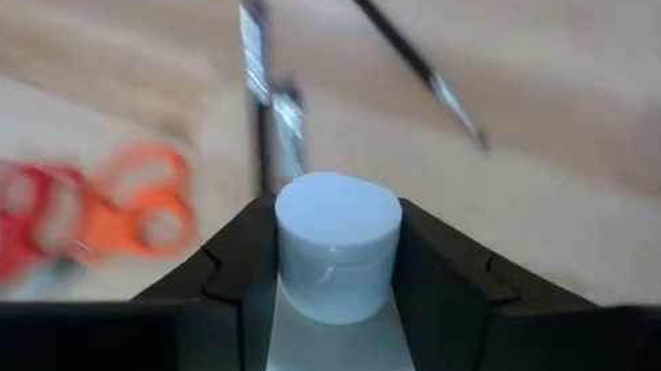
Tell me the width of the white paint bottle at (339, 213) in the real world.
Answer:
24 mm.
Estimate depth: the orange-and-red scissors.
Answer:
241 mm.
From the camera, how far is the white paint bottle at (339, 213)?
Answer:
91 mm.
